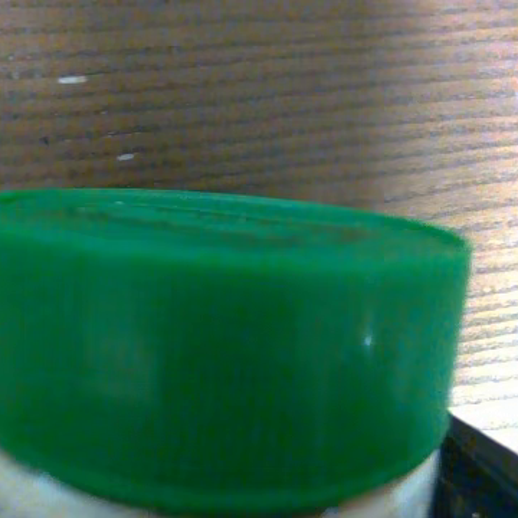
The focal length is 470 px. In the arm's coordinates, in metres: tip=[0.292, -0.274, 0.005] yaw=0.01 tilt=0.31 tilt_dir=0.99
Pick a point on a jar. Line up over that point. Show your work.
Jar: at (210, 333)
Spot straight below the gripper: (199, 425)
Offset right in the picture ≈ 0.000 m
Offset up in the picture ≈ 0.022 m
Picture right, in the arm's axes = (cos(yaw), sin(yaw)) = (cos(0.01), sin(0.01)) = (1.000, 0.010)
Picture up, in the arm's axes = (-sin(yaw), cos(yaw)) = (-0.010, 1.000)
Move = offset right * picture right + offset up * picture up = 0.000 * (1.000, 0.010) + 0.022 * (-0.010, 1.000) = (0.000, 0.022) m
Goal = tip + move = (0.292, -0.274) + (0.000, 0.022) = (0.292, -0.252) m
Distance to move = sqrt(0.000^2 + 0.022^2) = 0.022 m
Lined up already (within 0.02 m)? 0.022 >= 0.02, so no
